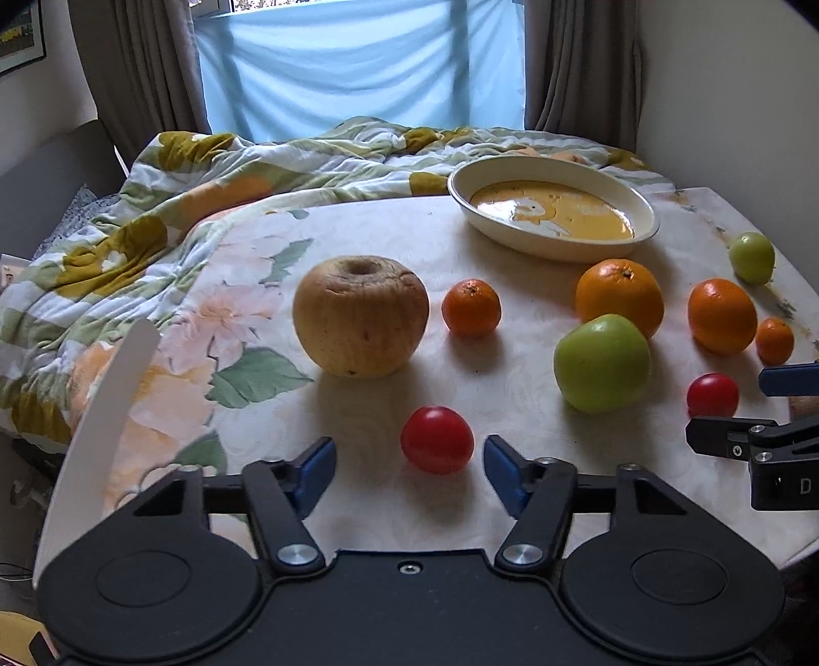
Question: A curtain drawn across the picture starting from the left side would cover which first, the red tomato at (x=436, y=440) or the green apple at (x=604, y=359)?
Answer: the red tomato

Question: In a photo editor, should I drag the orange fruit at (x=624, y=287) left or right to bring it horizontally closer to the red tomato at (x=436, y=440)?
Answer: left

